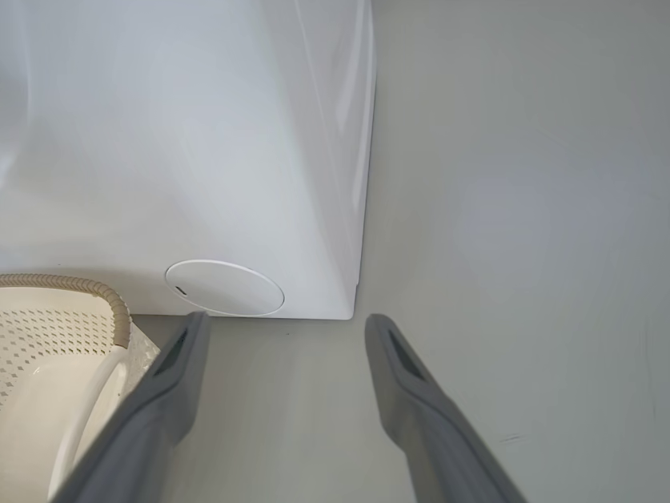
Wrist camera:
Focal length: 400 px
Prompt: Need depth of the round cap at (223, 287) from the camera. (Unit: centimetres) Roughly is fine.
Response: Its depth is about 35cm.

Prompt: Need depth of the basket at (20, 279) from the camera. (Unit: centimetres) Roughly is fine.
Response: Its depth is about 33cm.

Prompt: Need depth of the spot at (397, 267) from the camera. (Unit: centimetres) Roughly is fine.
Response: Its depth is about 42cm.

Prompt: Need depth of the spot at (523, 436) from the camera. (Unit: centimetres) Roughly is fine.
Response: Its depth is about 32cm.

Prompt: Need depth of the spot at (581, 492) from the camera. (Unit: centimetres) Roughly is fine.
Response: Its depth is about 29cm.

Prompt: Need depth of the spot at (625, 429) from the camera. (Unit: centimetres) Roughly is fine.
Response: Its depth is about 31cm.

